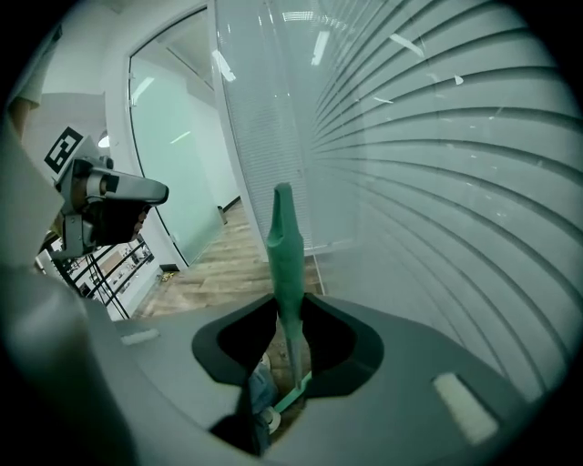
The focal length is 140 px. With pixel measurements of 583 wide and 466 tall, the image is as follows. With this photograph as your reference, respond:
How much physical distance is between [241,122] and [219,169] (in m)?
2.789

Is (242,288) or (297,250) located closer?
(297,250)

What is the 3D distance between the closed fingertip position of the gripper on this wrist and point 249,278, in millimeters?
1064

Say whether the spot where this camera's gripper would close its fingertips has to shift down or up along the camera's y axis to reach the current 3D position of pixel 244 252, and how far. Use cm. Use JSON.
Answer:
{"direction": "down", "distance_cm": 21.3}

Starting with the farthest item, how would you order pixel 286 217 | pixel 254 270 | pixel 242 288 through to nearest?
pixel 254 270
pixel 242 288
pixel 286 217

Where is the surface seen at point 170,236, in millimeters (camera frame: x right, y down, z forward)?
(-1189, 87, 1103)

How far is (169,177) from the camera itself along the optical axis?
111.1cm

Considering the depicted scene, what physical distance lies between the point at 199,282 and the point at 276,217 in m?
1.360

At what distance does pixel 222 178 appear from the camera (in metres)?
3.092

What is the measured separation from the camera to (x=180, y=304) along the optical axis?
841mm

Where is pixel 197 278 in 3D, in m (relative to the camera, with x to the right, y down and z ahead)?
(-0.890, 0.481, 1.112)

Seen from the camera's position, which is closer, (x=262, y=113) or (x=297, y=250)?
(x=297, y=250)

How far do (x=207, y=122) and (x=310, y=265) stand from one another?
12.350ft

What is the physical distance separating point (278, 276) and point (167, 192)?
0.178 m

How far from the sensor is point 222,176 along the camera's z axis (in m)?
3.109

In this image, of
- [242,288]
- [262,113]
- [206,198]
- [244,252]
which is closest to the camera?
[262,113]

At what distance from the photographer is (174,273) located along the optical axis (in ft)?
3.919

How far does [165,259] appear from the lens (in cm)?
117.2

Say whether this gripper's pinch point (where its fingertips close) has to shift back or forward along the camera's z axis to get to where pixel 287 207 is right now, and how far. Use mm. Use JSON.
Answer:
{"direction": "back", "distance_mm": 21}

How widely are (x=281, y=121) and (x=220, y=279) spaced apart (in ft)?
4.202

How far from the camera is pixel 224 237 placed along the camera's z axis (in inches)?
71.32

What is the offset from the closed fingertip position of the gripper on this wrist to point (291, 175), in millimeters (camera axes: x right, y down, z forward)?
(12, -404, 782)

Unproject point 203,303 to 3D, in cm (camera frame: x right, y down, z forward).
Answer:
(-65.6, 57.2, 85.1)

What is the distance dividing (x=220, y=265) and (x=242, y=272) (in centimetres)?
31.1

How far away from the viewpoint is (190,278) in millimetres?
1107

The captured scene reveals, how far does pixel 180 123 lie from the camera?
116.7 centimetres

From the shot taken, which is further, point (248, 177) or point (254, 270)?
point (254, 270)
